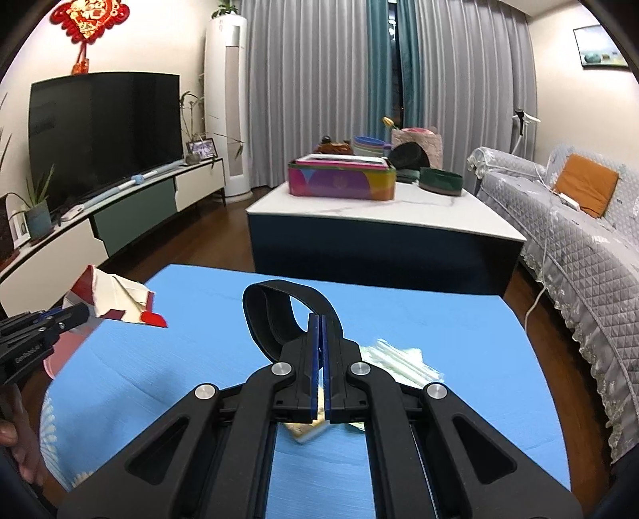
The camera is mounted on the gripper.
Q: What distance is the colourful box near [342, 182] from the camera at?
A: 52.0 cm
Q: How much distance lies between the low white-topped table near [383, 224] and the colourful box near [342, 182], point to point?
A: 15.4 cm
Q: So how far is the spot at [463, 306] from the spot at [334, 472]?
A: 33.0 cm
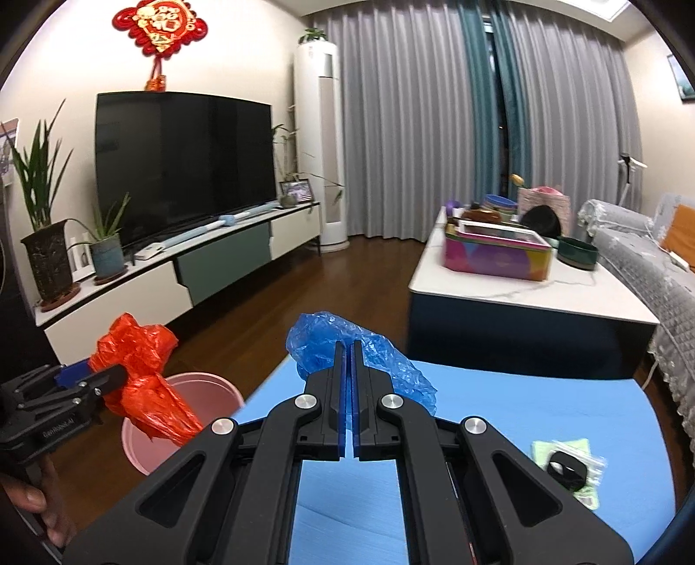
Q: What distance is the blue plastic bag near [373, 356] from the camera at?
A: 12.9 cm
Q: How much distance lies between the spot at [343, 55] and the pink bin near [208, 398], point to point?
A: 260.9 cm
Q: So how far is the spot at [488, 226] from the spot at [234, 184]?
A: 123.1 cm
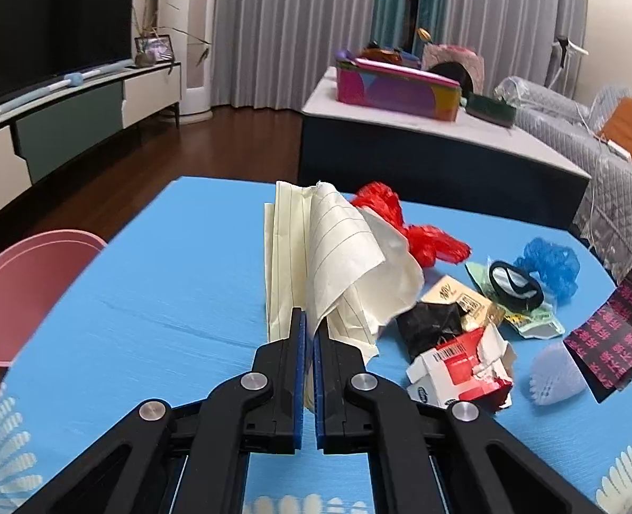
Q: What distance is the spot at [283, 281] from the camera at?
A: 13.9 cm
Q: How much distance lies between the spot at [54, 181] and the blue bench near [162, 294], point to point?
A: 131.5 cm
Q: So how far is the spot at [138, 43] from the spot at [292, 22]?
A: 108.7 cm
